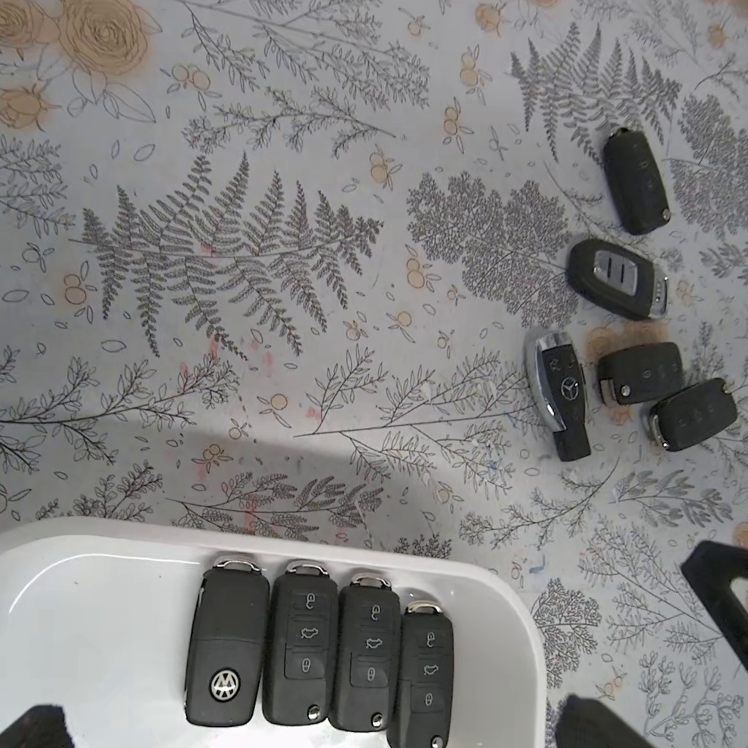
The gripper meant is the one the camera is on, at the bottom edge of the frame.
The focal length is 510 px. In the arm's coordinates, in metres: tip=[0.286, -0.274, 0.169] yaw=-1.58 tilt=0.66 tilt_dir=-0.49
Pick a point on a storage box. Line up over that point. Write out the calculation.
Storage box: pixel (82, 645)
Spot straight below the gripper: (196, 587)
Gap right in the image ~ -0.048 m
Gap up in the image ~ -0.021 m
Image right, in the arm's axes = (cos(yaw), sin(yaw)) = (cos(-1.58), sin(-1.58)) = (-0.009, -1.000)
Image up, in the arm's axes = (-sin(yaw), cos(yaw)) = (1.000, -0.009)
Move = gap right * image right + gap up * image up = -0.048 * (-0.009, -1.000) + (-0.021) * (1.000, -0.009) = (-0.021, 0.048) m
Goal = tip + move = (0.286, -0.274) + (-0.021, 0.048) = (0.265, -0.226) m
Distance to move = sqrt((-0.021)**2 + 0.048**2) = 0.052 m
Lined up before moving (within 0.02 m)? 0.052 >= 0.02, so no
